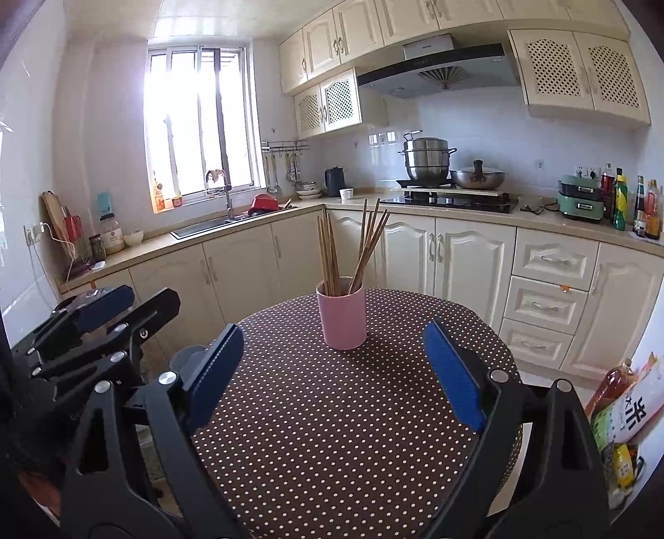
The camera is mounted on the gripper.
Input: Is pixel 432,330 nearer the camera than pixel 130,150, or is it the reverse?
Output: pixel 432,330
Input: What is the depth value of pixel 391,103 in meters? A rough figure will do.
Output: 1.69
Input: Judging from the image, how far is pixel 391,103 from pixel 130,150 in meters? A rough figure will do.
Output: 1.94
